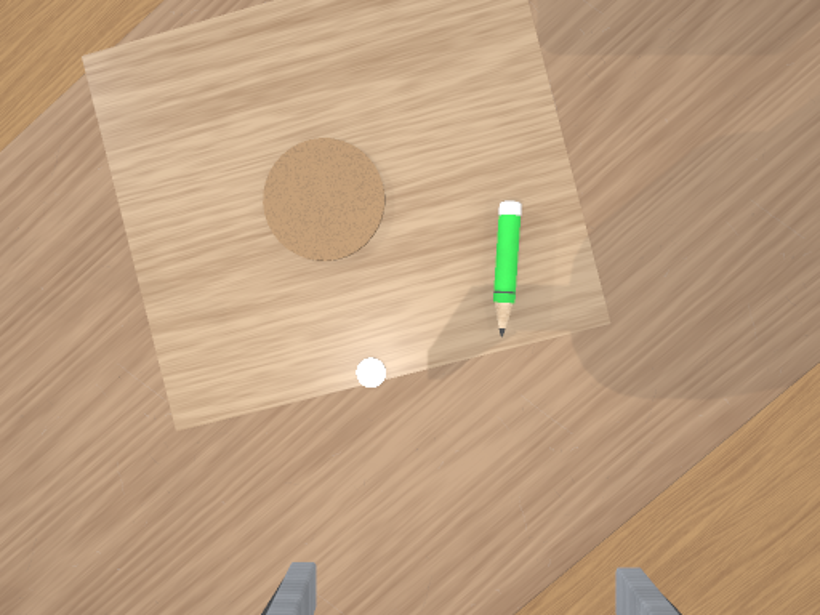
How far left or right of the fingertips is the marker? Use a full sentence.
Measured sideways from the fingers, the position of the marker is 1.9 in to the right.
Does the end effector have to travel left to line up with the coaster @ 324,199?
Yes.
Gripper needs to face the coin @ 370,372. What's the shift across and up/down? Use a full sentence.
Relative to where the gripper currently aims, the coin @ 370,372 lies 2.0 in to the left and 1.1 in up.
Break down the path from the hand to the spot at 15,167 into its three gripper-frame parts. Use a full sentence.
The gripper-frame move from the fingertips to the spot at 15,167 is 13.0 in to the left, 7.4 in up and 9.3 in forward.
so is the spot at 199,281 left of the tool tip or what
Yes.
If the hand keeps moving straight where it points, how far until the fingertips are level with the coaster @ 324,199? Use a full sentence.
In the pointing direction, the distance still to close between the jaws and the coaster @ 324,199 is 8.8 in.
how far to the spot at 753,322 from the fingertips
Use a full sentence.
The distance separating the spot at 753,322 from the fingertips is 12.9 in.
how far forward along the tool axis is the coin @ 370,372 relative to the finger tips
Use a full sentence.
The forward distance from the fingertips along the tool axis to the coin @ 370,372 is 8.9 in.
